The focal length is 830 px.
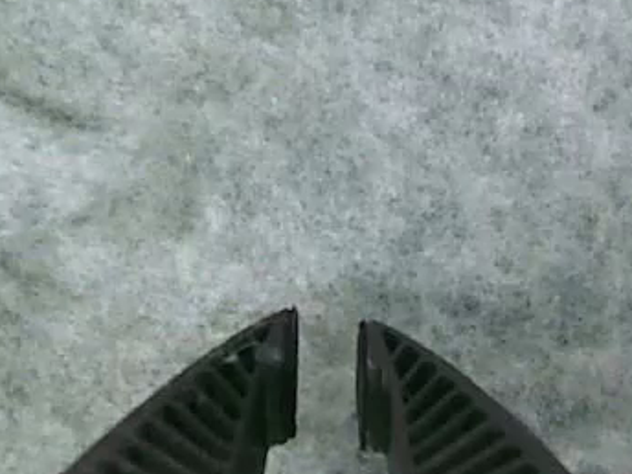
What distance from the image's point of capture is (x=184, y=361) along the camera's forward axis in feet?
0.467

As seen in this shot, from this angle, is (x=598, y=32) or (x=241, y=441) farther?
(x=598, y=32)

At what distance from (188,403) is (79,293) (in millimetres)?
46

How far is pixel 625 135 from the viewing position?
14.0 cm

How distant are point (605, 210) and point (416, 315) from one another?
0.123ft

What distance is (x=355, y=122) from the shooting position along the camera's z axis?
0.470 ft

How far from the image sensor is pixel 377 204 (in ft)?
0.466

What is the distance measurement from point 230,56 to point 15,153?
4.0 cm

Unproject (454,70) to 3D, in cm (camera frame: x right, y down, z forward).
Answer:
(2.4, -2.9, 14.3)

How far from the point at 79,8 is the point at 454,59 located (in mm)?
66

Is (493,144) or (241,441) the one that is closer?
(241,441)

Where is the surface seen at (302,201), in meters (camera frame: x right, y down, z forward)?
(-0.002, -0.006, 0.143)

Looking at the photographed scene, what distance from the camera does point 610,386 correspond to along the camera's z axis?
0.450 feet

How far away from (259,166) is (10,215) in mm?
43

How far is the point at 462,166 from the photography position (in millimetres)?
141

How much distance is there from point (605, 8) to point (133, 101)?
84mm

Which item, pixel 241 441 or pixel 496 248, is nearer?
pixel 241 441

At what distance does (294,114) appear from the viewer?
5.67 inches

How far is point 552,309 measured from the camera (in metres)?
0.139

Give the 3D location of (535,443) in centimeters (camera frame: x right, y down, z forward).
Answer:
(2.7, 2.5, 9.9)

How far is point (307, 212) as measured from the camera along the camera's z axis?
0.468ft
